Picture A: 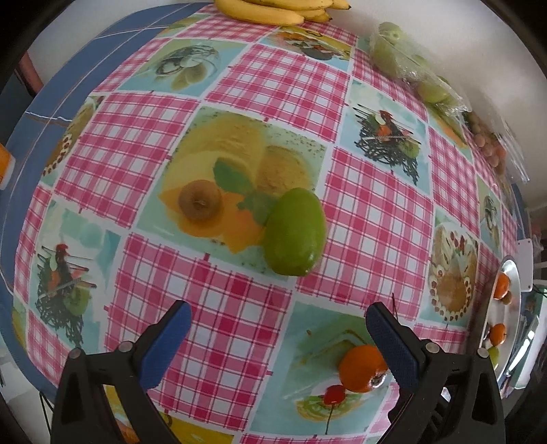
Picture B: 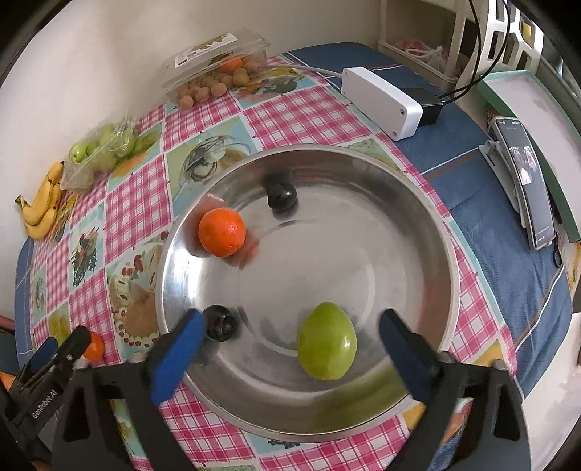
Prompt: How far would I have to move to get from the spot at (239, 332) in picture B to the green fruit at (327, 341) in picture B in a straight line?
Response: 76 mm

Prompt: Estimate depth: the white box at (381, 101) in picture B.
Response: 190 mm

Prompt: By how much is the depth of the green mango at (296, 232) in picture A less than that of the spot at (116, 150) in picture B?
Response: 139 mm

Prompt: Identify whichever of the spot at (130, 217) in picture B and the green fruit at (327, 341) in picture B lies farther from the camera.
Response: The spot at (130, 217) in picture B

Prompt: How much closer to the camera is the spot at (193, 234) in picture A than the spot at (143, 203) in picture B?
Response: 102 mm

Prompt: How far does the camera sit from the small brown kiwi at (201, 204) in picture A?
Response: 114 mm

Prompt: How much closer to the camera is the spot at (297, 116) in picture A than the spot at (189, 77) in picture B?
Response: 62 mm

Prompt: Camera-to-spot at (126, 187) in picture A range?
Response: 126 mm

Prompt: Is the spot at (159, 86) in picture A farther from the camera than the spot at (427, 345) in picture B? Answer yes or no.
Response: Yes

